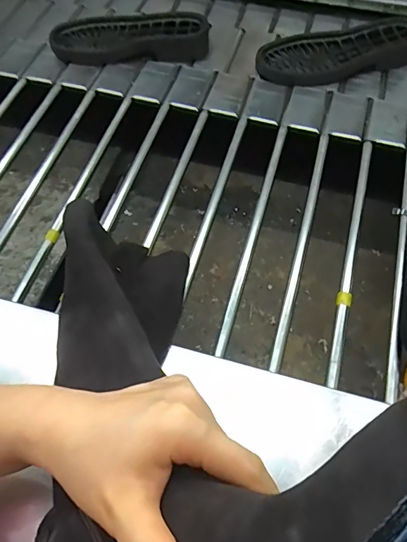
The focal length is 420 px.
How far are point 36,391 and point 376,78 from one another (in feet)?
2.278

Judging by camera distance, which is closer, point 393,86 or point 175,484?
point 175,484

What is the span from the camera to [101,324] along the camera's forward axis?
342mm

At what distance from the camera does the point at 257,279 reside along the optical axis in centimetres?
74.3

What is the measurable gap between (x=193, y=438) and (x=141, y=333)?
5.10 inches

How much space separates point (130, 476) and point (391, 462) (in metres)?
0.119

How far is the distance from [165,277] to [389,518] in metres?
0.368

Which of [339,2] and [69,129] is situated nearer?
[69,129]

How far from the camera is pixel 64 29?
0.730m

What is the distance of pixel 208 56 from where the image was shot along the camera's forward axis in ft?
2.398

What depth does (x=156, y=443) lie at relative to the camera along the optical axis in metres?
0.203

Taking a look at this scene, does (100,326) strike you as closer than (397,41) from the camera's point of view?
Yes

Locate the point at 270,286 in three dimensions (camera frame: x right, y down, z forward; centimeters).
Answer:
(11.6, 2.7, 72.3)

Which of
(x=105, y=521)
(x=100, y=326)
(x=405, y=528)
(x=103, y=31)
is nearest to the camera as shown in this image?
(x=405, y=528)

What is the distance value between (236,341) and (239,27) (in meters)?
0.563

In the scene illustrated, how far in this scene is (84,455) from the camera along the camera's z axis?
0.211 meters

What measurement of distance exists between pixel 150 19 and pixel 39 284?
50.1 centimetres

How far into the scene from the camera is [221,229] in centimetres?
79.1

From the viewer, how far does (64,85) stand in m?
0.693

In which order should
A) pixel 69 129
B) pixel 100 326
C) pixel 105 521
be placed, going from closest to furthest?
pixel 105 521
pixel 100 326
pixel 69 129

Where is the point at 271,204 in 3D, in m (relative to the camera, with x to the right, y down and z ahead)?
(0.131, -0.128, 0.810)

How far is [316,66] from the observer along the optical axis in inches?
27.03

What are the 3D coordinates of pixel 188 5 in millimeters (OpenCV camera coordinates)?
(-29, -507, 805)
